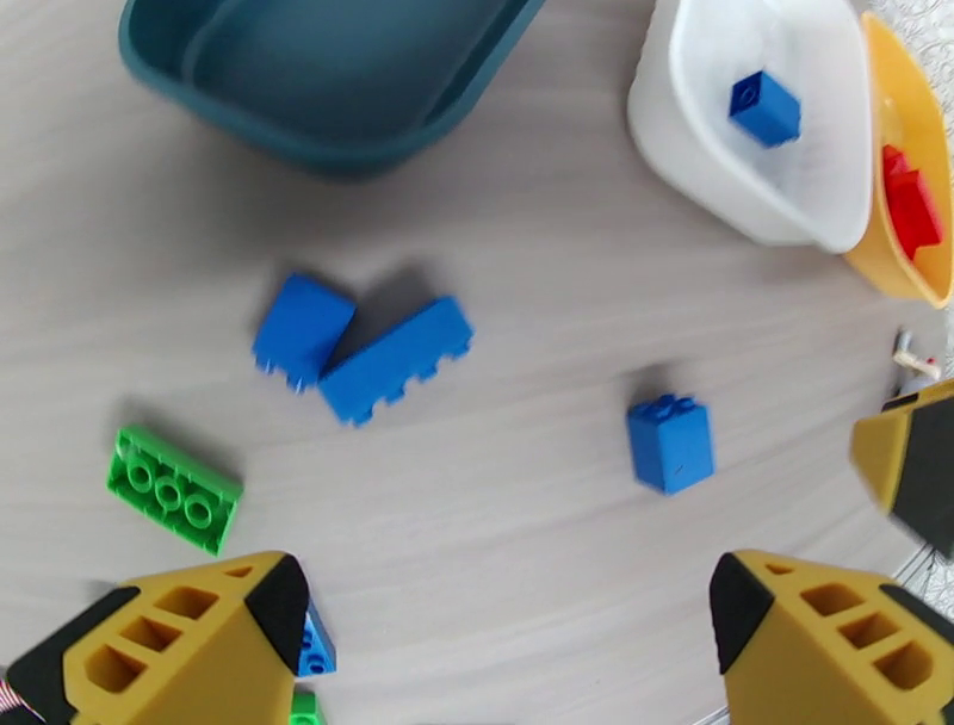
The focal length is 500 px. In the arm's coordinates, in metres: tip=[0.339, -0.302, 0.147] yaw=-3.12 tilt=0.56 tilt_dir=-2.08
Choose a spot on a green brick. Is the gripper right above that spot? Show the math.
Green brick: at (172, 488)
Spot straight below the gripper: (402, 460)
Error right in the picture ≈ -0.106 m
Error up in the picture ≈ -0.010 m
Picture right, in the arm's axes = (cos(yaw), sin(yaw)) = (cos(-3.12), sin(-3.12)) = (-1.000, -0.022)
Picture up, in the arm's axes = (-sin(yaw), cos(yaw)) = (0.022, -1.000)
Move = error right · picture right + error up · picture up = -0.106 · (-1.000, -0.022) + (-0.010) · (0.022, -1.000) = (0.106, 0.012) m
Goal = tip + move = (0.339, -0.302) + (0.106, 0.012) = (0.445, -0.290) m
Length of the move = √(0.106² + 0.012²) = 0.107 m
Lined up (within 0.02 m)? 0.107 ≥ 0.02, so no
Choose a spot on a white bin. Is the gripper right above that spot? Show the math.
White bin: at (714, 179)
Spot straight below the gripper: (402, 460)
Error right in the picture ≈ 0.136 m
Error up in the picture ≈ 0.131 m
Picture right, in the arm's axes = (cos(yaw), sin(yaw)) = (cos(-3.12), sin(-3.12)) = (-1.000, -0.022)
Picture up, in the arm's axes = (-sin(yaw), cos(yaw)) = (0.022, -1.000)
Move = error right · picture right + error up · picture up = 0.136 · (-1.000, -0.022) + 0.131 · (0.022, -1.000) = (-0.133, -0.134) m
Goal = tip + move = (0.339, -0.302) + (-0.133, -0.134) = (0.206, -0.436) m
Length of the move = √((-0.133)² + (-0.134)²) = 0.189 m
Lined up (within 0.02 m)? 0.189 ≥ 0.02, so no
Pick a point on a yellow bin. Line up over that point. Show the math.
Yellow bin: at (887, 256)
Spot straight below the gripper: (402, 460)
Error right in the picture ≈ 0.295 m
Error up in the picture ≈ 0.113 m
Picture right, in the arm's axes = (cos(yaw), sin(yaw)) = (cos(-3.12), sin(-3.12)) = (-1.000, -0.022)
Picture up, in the arm's axes = (-sin(yaw), cos(yaw)) = (0.022, -1.000)
Move = error right · picture right + error up · picture up = 0.295 · (-1.000, -0.022) + 0.113 · (0.022, -1.000) = (-0.293, -0.119) m
Goal = tip + move = (0.339, -0.302) + (-0.293, -0.119) = (0.046, -0.421) m
Length of the move = √((-0.293)² + (-0.119)²) = 0.316 m
Lined up already (within 0.02 m)? 0.316 ≥ 0.02, so no
